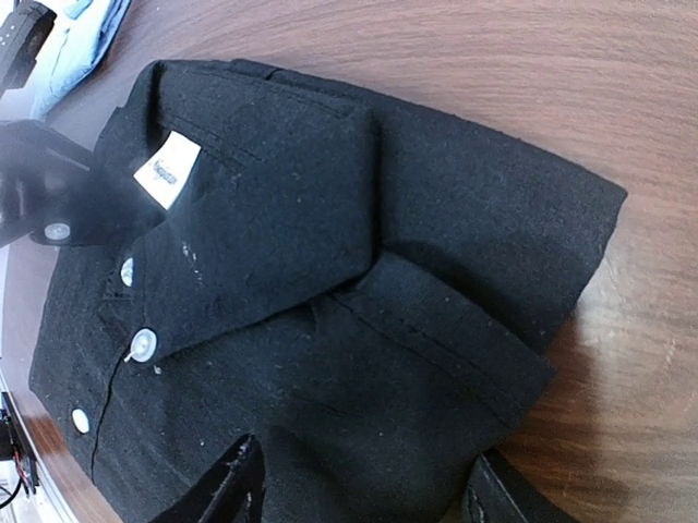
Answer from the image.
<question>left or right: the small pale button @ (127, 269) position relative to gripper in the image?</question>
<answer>Left</answer>
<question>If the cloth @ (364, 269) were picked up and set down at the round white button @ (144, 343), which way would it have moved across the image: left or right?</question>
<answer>Left</answer>
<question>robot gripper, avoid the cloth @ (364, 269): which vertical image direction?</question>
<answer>Down</answer>
